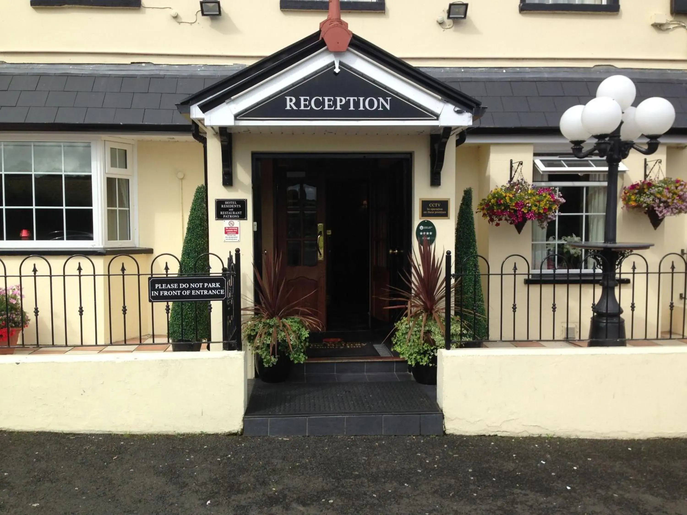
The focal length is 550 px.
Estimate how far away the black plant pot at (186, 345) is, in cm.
595.7
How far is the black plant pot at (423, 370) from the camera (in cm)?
557.4
